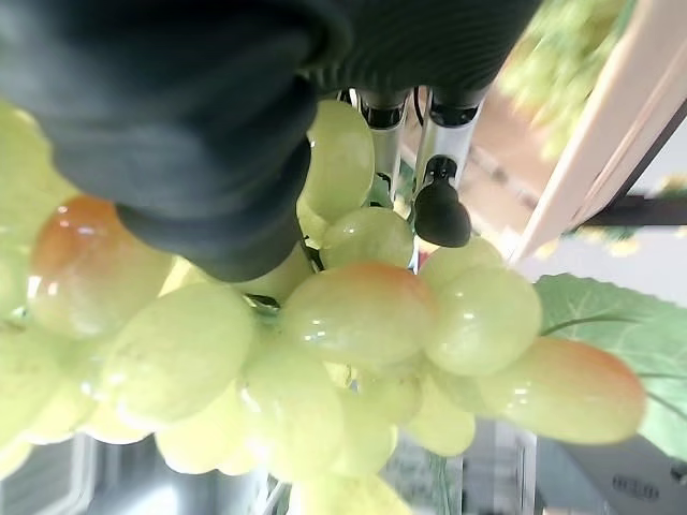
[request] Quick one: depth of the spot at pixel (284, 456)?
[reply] 9.4 cm.
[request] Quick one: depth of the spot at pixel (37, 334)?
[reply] 8.4 cm.
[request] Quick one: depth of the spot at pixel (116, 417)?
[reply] 9.0 cm.
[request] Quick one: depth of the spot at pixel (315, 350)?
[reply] 9.2 cm.
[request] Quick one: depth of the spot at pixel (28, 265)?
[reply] 8.4 cm.
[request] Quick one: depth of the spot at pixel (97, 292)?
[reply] 8.1 cm.
